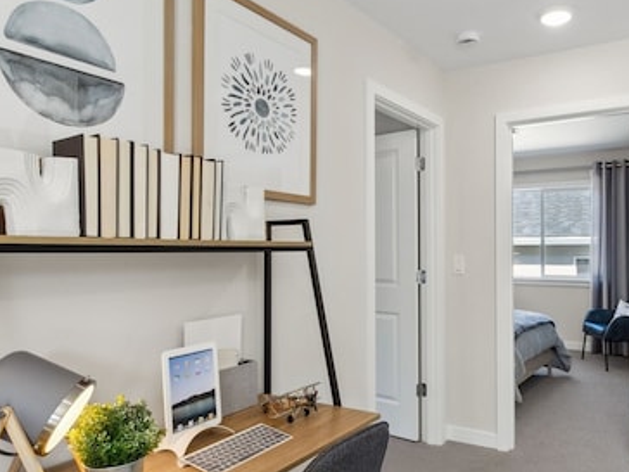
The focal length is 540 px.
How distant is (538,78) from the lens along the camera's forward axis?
305cm

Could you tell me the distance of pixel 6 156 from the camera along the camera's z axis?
1.21 metres

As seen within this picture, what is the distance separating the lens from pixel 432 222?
132 inches

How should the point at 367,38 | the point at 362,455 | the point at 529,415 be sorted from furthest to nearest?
the point at 529,415 > the point at 367,38 > the point at 362,455

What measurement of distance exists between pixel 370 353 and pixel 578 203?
479 cm

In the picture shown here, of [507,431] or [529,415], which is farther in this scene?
[529,415]

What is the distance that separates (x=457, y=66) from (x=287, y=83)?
1.62 m

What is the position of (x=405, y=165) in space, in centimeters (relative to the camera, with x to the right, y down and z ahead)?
(60, -46, 345)

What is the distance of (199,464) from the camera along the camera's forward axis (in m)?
1.45

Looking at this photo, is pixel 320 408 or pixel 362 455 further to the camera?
pixel 320 408

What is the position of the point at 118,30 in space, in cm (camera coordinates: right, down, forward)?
(-53, -57, 159)

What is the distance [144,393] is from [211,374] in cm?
19

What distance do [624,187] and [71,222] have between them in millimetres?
5979

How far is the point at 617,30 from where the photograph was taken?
263 centimetres

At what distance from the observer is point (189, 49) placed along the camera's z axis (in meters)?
1.79

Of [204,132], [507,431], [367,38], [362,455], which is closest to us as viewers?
[362,455]

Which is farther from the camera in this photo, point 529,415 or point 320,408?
point 529,415

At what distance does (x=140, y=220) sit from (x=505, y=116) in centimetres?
247

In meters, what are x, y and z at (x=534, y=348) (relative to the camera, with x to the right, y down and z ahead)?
(1.87, 0.96, 4.35)

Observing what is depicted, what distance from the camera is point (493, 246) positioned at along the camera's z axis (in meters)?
3.21

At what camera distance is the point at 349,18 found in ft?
8.34

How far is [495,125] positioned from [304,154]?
1566 mm

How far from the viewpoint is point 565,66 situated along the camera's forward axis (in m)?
2.96
